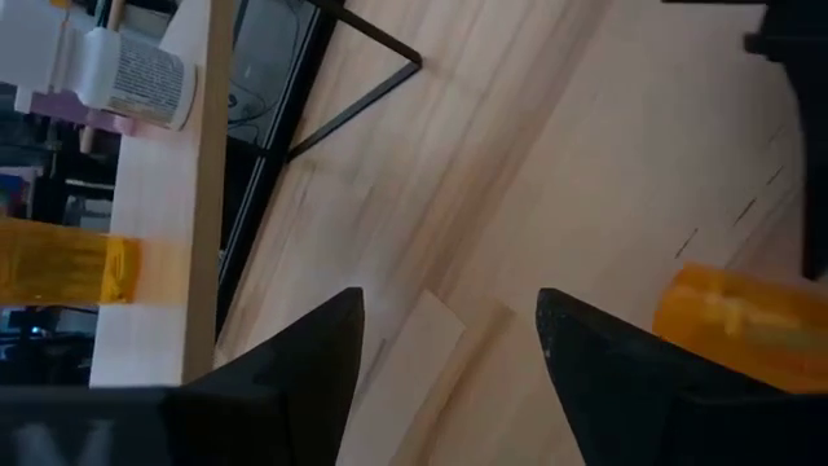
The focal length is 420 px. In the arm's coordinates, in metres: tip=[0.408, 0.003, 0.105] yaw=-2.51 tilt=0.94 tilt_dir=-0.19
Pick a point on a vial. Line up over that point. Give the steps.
Vial: at (738, 322)
Where the gripper would land: (609, 329)
Gap right in the picture ~ 0.051 m
Gap up in the picture ~ -0.001 m
Picture right, in the arm's axes = (cos(yaw), sin(yaw)) = (cos(-2.51), sin(-2.51)) = (-0.807, -0.590)
Picture up, in the arm's axes = (-sin(yaw), cos(yaw)) = (0.590, -0.807)
Move = gap right * picture right + gap up * picture up = 0.051 * (-0.807, -0.590) + (-0.001) * (0.590, -0.807) = (-0.042, -0.029) m
New position = tip + move = (0.408, 0.003) + (-0.042, -0.029) = (0.366, -0.026) m
Length of the move = sqrt((-0.042)**2 + (-0.029)**2) = 0.051 m
Already lined up (within 0.02 m)? 0.051 >= 0.02, so no
